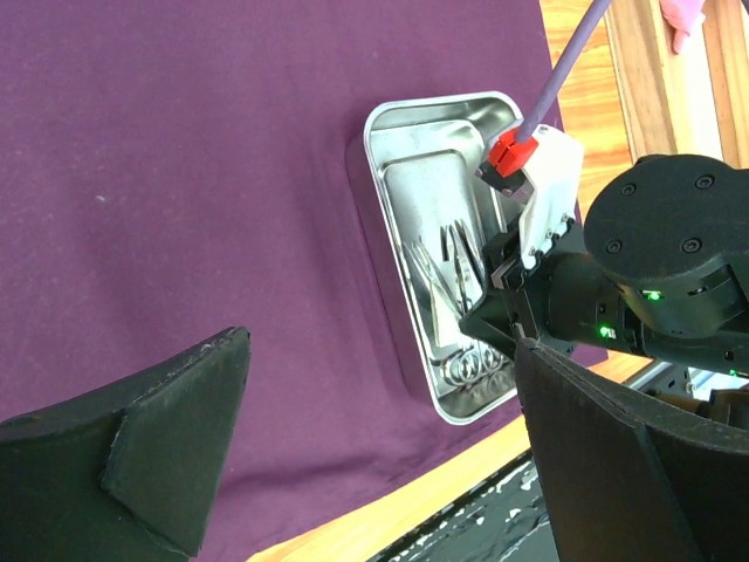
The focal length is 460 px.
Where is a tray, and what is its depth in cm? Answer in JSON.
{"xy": [427, 213], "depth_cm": 38.2}
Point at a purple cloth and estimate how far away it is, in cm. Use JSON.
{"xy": [178, 207], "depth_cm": 28.1}
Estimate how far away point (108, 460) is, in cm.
7.5
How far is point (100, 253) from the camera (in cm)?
25.9
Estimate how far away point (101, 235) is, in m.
0.260
